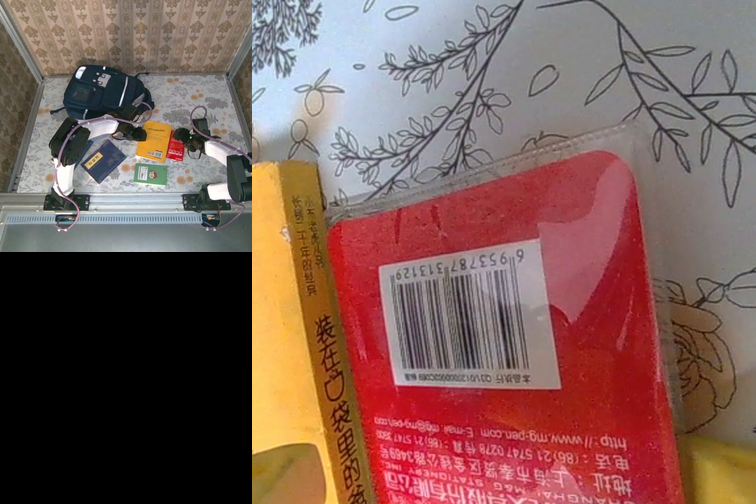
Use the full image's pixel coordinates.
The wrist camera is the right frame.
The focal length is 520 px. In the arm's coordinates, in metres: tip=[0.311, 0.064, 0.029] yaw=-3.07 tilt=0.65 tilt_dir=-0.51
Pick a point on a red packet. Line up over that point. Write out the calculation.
Red packet: pixel (499, 350)
Spot straight below the gripper: (502, 459)
Gap right in the picture ≈ -0.001 m
Gap up in the picture ≈ 0.020 m
Picture right, in the arm's axes = (cos(yaw), sin(yaw)) = (cos(-3.07), sin(-3.07)) = (-0.997, -0.072)
Picture up, in the arm's axes = (-sin(yaw), cos(yaw)) = (0.072, -0.997)
Move = gap right * picture right + gap up * picture up = -0.001 * (-0.997, -0.072) + 0.020 * (0.072, -0.997) = (0.002, -0.020) m
Target = tip + move = (0.311, 0.064) + (0.002, -0.020) = (0.313, 0.044) m
Length of the move = sqrt(0.002^2 + (-0.020)^2) = 0.02010 m
Lined up before moving (within 0.02 m)? 0.02010 >= 0.02, so no
